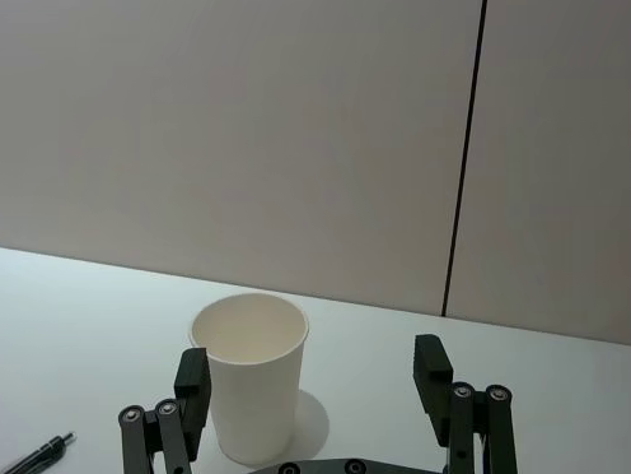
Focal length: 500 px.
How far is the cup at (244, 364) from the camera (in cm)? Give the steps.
Actual size ≈ 12.7 cm
Endpoints: (230, 457), (255, 293)
Apparent size = √((255 - 230)² + (457 - 293)²) = 166 px
Depth = focal length · actual size / apparent size = 500 · 12.7 / 166 = 38.3 cm
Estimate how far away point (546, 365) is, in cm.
50.1
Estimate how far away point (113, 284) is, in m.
0.63
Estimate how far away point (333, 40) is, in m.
0.48
